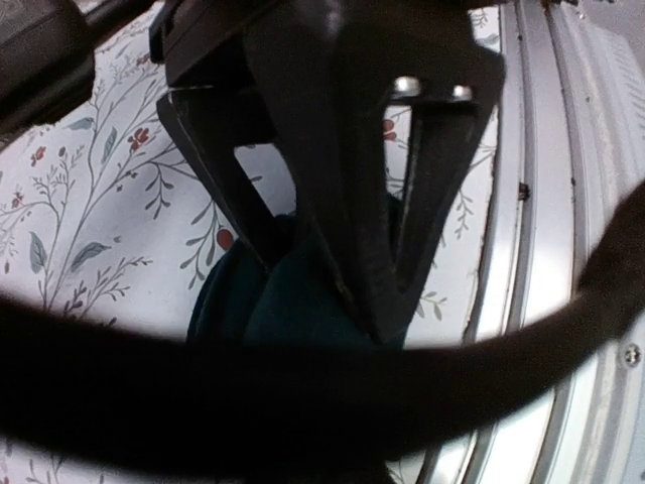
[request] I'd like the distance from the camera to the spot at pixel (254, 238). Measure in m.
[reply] 0.107 metres
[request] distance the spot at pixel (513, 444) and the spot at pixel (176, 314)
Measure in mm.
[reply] 138 millimetres
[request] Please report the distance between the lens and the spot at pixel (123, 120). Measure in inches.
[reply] 7.1 inches
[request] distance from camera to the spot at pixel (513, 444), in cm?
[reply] 9.5 centimetres
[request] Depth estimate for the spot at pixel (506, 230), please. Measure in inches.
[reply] 5.1 inches
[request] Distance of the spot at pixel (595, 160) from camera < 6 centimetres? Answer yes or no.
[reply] no
